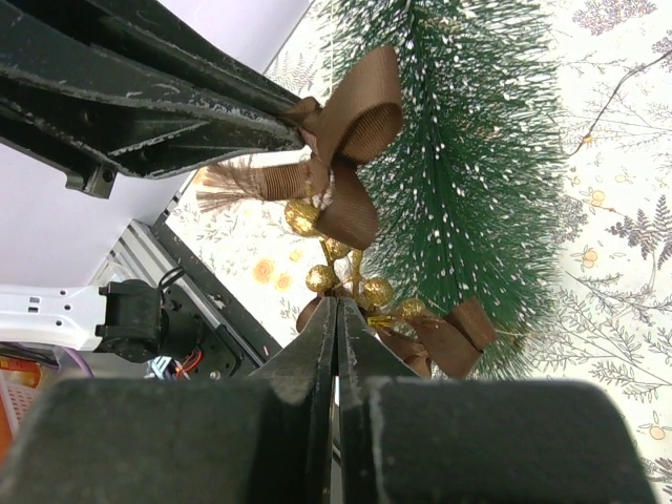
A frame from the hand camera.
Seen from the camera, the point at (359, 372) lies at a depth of 8.1 centimeters.
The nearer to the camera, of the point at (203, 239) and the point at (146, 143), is the point at (146, 143).
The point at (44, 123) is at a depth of 14.1 centimeters.
